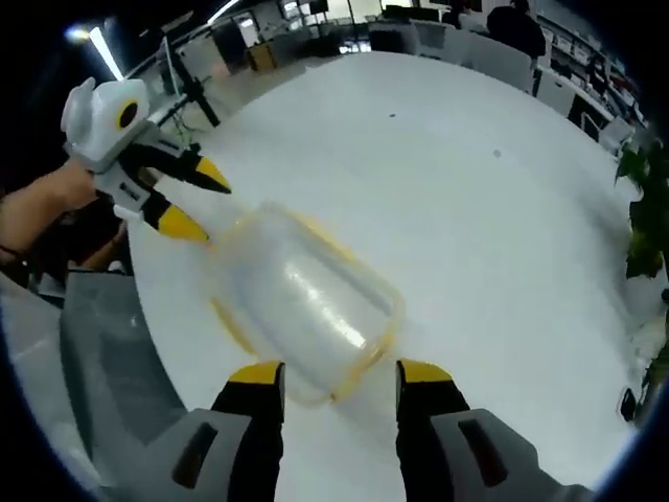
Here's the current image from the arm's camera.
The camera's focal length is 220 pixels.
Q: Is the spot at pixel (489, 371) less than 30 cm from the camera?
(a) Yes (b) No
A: a
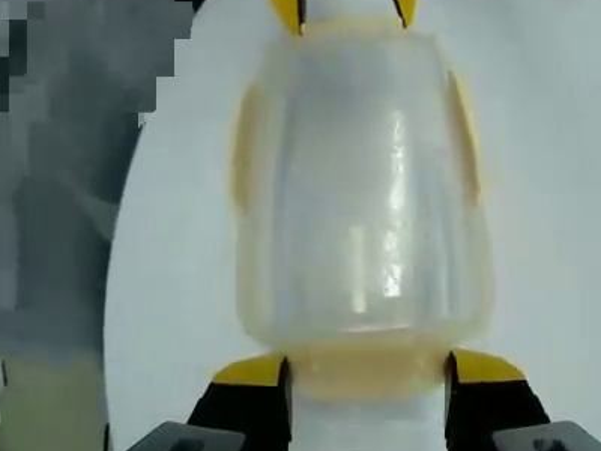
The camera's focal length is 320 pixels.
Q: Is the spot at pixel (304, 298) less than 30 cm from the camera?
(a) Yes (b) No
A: a
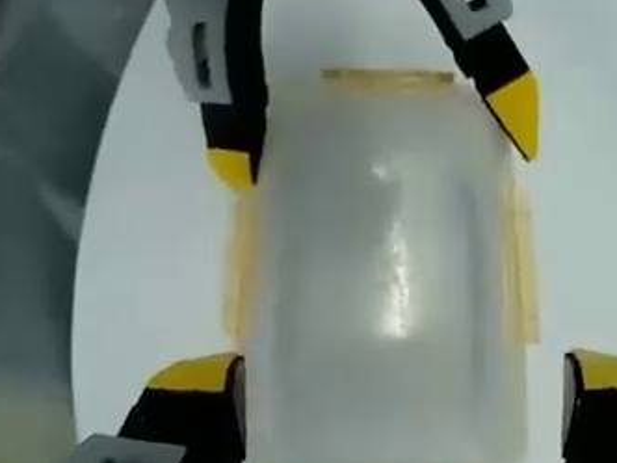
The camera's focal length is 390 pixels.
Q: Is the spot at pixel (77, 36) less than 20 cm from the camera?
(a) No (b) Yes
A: a
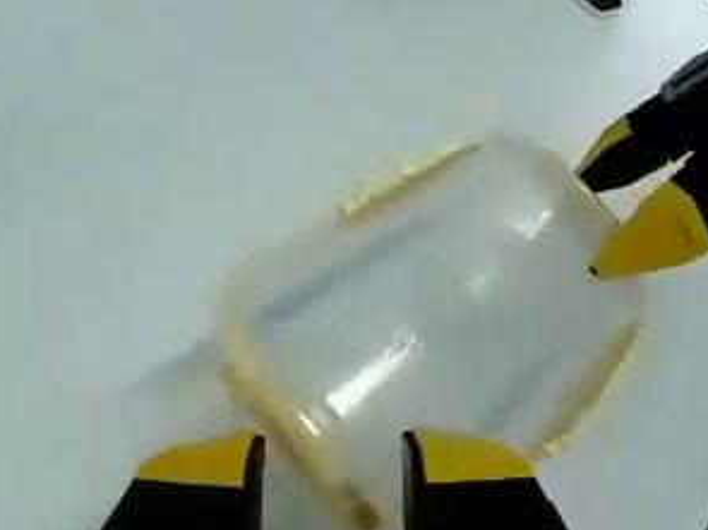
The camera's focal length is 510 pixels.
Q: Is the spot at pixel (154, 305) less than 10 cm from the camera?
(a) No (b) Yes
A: a
